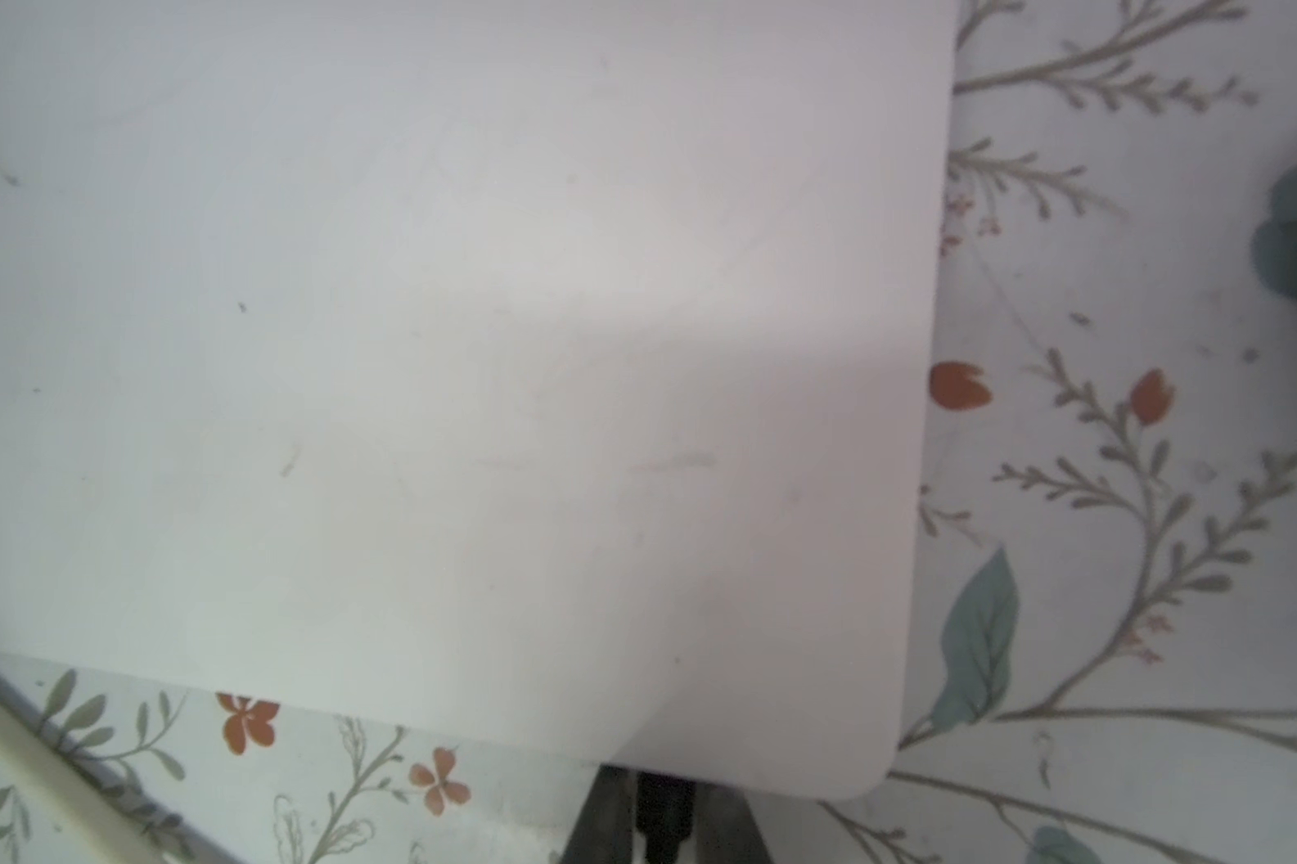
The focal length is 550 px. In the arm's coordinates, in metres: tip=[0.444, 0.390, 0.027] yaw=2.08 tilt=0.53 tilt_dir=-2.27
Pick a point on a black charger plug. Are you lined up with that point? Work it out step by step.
Black charger plug: pixel (664, 820)
Spot straight below the gripper: (667, 794)
Error right in the image ≈ -0.001 m
Error up in the image ≈ -0.003 m
Image right, in the arm's axes = (cos(yaw), sin(yaw)) = (cos(2.08), sin(2.08)) = (-0.487, 0.873)
Image up, in the arm's axes = (-sin(yaw), cos(yaw)) = (-0.873, -0.487)
Move = error right × image right + error up × image up = -0.001 × (-0.487, 0.873) + (-0.003) × (-0.873, -0.487) = (0.003, 0.001) m
Target = tip + move = (0.444, 0.390) + (0.003, 0.001) = (0.447, 0.391) m
Distance to move = √(0.003² + 0.001²) = 0.003 m
Lined up (within 0.02 m)? 0.003 < 0.02, so yes
